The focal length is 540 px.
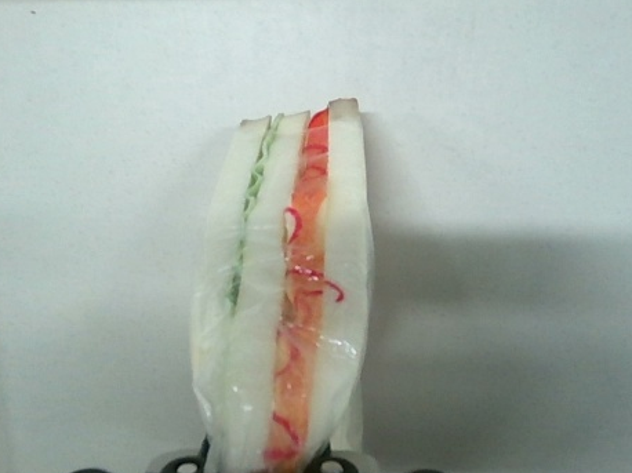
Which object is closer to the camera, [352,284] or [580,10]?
[352,284]

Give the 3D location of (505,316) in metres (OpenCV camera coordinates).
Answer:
(0.079, 0.033, 0.222)

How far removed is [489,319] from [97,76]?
0.633 ft

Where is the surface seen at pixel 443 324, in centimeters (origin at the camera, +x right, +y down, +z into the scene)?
(5.4, 3.8, 22.6)

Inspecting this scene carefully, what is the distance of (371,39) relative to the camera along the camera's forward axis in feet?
0.685

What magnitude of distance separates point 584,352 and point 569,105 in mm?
101

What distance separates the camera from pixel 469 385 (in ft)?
0.754

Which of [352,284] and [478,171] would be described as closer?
[352,284]

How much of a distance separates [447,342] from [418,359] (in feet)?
0.047

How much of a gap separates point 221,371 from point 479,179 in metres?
0.134

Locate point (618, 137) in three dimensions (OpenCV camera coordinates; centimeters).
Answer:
(11.6, -3.8, 20.5)

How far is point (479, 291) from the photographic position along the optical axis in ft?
0.727

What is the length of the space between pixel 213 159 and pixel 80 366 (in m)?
0.120

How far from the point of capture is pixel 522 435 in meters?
0.231

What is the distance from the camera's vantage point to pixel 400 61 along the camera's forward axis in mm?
209

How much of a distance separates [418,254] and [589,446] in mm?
114

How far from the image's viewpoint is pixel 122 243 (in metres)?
0.238

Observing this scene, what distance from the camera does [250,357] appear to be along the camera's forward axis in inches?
5.02

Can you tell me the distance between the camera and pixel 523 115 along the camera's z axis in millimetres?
207

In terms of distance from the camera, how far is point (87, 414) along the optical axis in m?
0.258

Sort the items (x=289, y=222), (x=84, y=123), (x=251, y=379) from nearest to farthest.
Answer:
(x=251, y=379) → (x=289, y=222) → (x=84, y=123)

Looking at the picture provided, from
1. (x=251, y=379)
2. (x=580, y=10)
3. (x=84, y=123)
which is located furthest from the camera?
(x=84, y=123)

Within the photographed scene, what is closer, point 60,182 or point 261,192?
point 261,192
